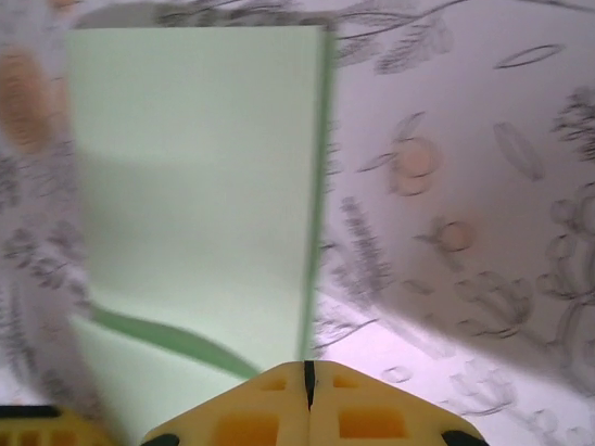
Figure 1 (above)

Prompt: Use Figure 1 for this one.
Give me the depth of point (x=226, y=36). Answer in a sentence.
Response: In camera coordinates, point (x=226, y=36) has a depth of 116 millimetres.

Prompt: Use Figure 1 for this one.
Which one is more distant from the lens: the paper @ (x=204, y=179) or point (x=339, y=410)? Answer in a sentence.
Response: Given the paper @ (x=204, y=179) and point (x=339, y=410), the farther one from the lens is the paper @ (x=204, y=179).

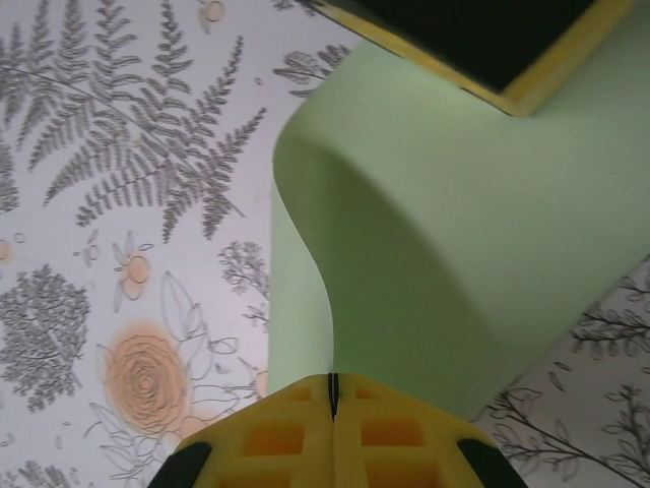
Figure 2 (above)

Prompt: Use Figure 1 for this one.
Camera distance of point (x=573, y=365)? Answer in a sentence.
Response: The distance from the camera to point (x=573, y=365) is 90 millimetres.

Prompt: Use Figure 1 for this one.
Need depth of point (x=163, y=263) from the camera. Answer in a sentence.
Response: The range from the camera to point (x=163, y=263) is 149 millimetres.

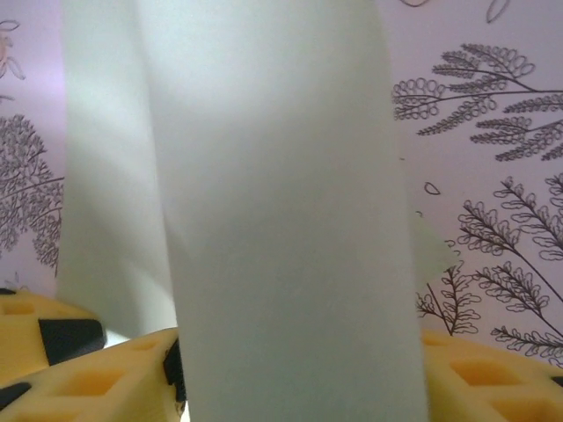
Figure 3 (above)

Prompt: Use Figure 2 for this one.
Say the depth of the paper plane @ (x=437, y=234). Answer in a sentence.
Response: Seen from the camera, the paper plane @ (x=437, y=234) lies at a depth of 113 millimetres.

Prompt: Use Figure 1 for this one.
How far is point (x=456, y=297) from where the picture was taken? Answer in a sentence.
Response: Judging by eye, point (x=456, y=297) is 100 millimetres from the camera.

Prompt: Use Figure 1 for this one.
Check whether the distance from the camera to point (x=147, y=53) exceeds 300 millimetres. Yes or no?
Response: No.

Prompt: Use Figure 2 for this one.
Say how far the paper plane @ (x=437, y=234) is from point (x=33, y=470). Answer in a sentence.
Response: From the paper plane @ (x=437, y=234) to point (x=33, y=470) it is 199 millimetres.

